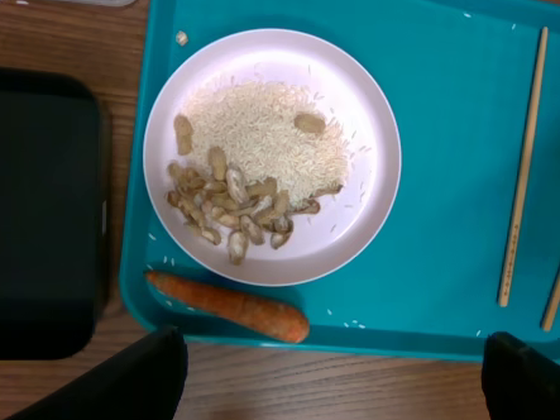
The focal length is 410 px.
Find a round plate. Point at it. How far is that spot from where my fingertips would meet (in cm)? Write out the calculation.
Where the fingertips would meet: pixel (332, 347), depth: about 9.5 cm
Round plate: pixel (268, 55), depth: about 30.0 cm
Forward = object depth - fingertip depth = 30.0 - 9.5 = 20.5 cm
Right of the fingertips: about -4.9 cm
Down from the fingertips: about -14.1 cm
Straight-line distance = sqrt(forward^2 + right^2 + down^2) = sqrt(20.5^2 + (-4.9)^2 + (-14.1)^2) = 25.4 cm
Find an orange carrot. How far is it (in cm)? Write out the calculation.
Location: (266, 315)
Edge pixels: (146, 276), (309, 330)
Size in the image = sqrt((309 - 146)^2 + (330 - 276)^2) = 172 px
True size: about 12.7 cm
Depth = focal length * true size / size in the image = 410 * 12.7 / 172 = 30.3 cm
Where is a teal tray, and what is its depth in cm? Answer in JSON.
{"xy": [438, 32], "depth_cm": 33.0}
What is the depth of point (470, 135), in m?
0.34
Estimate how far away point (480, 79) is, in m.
0.34
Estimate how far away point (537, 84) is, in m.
0.35
